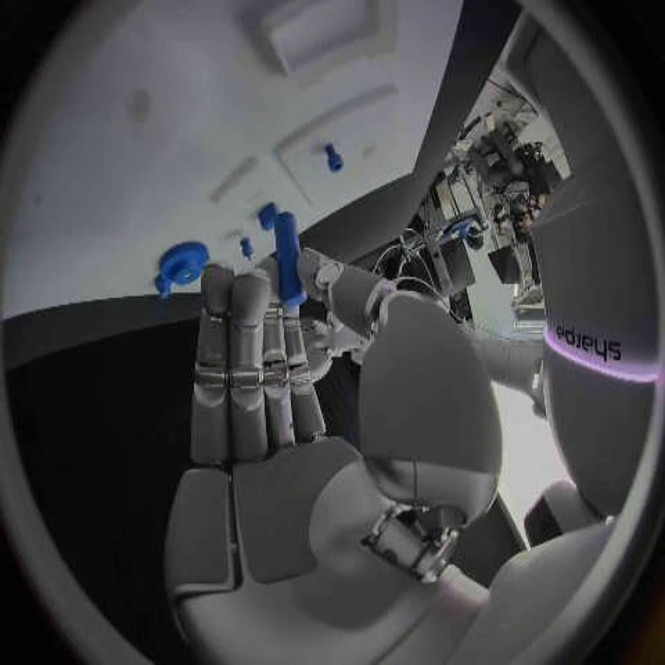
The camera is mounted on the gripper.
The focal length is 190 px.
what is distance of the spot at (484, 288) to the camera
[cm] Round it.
About 265 cm
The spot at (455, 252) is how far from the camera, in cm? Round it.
About 116 cm
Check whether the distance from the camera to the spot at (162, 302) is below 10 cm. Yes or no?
No
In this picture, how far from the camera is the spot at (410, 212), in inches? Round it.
About 17 in
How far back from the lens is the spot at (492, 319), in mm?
About 2698 mm
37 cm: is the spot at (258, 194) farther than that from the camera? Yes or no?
No
